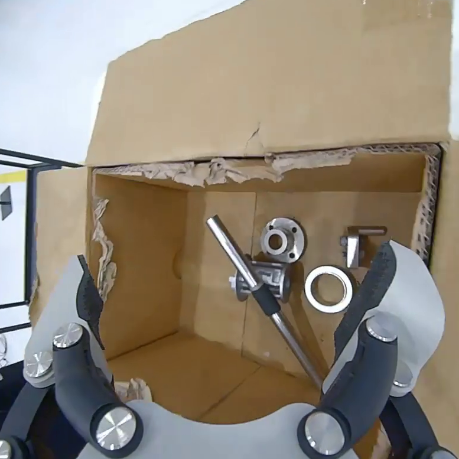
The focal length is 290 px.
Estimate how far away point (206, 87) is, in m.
0.213
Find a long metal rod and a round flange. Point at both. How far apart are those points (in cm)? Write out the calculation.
Long metal rod: pixel (240, 261), depth ≈ 30.3 cm
Round flange: pixel (283, 238), depth ≈ 32.5 cm
Gap in the image plane ≈ 5.5 cm
Depth gap = 32.5 − 30.3 = 2.2 cm
Straight-line distance = √(gap in the image plane² + depth gap²) = √(5.5² + 2.2²) = 5.9 cm
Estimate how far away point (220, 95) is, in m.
0.205
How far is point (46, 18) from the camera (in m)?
2.092
